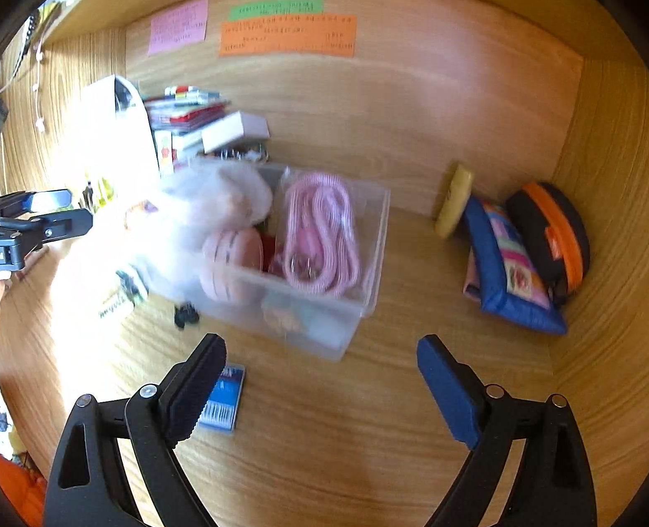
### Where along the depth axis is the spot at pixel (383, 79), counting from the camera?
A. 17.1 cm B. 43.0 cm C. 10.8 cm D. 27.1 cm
D.

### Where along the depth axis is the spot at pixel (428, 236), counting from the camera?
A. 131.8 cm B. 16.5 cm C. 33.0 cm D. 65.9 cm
C.

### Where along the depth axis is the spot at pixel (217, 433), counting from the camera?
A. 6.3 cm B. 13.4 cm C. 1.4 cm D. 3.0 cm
B.

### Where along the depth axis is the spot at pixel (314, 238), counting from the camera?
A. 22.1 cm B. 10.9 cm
A.

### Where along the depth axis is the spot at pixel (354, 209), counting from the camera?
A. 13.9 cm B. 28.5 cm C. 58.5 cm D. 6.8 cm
B.

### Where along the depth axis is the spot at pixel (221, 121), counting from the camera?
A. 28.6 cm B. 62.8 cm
A.

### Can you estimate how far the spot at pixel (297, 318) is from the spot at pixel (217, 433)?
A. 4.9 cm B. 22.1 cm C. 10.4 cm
C.

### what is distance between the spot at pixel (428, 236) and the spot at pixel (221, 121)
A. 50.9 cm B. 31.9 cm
B.

